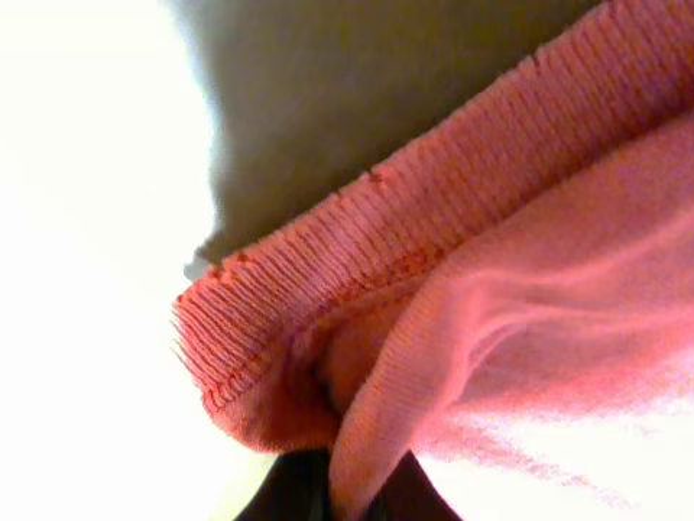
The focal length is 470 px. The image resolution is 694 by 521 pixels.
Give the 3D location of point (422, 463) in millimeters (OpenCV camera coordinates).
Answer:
(16, 44, 102)

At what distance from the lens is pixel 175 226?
0.246ft

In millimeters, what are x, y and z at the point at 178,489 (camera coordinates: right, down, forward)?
(-45, 61, 123)

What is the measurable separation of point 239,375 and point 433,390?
0.116ft

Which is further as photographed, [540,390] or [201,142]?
[540,390]

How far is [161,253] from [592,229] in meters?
0.068

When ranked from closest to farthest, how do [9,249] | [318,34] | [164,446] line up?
[318,34] < [9,249] < [164,446]

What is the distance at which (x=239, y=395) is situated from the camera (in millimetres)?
88

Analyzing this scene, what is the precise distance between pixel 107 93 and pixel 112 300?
39 millimetres

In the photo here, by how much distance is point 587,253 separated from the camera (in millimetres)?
70

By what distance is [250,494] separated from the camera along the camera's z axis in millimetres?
121

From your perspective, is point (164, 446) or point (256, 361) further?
point (164, 446)

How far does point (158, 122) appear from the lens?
65 mm

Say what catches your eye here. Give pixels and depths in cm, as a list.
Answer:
- ribbed hem (370, 275): 7.6 cm

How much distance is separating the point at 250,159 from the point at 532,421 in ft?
0.238

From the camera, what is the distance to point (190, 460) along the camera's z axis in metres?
0.114

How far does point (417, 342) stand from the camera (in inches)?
3.06

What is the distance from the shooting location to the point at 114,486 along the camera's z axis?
0.125 meters
